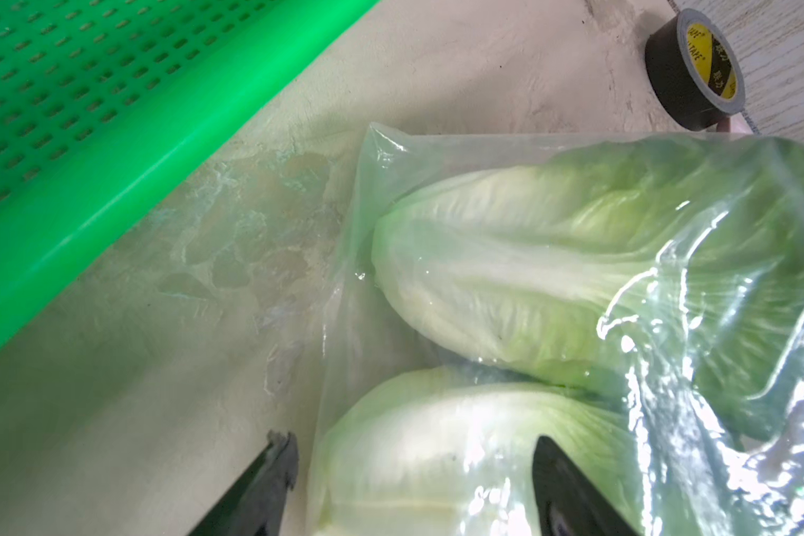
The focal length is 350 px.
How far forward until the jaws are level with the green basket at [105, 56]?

Around 4.4 inches

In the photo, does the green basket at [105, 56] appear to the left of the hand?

Yes

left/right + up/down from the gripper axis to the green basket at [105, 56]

Left by 5.3 inches; up by 3.5 inches

